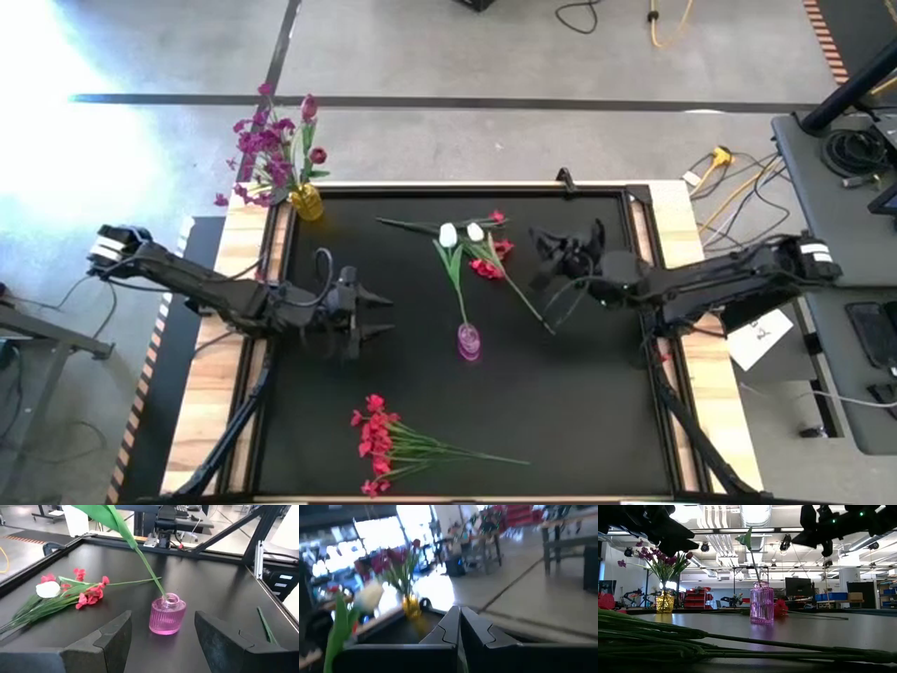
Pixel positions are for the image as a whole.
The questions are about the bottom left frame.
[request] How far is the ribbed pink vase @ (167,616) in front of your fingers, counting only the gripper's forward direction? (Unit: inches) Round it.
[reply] 6 inches
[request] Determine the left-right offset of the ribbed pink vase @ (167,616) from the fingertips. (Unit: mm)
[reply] 20 millimeters to the right
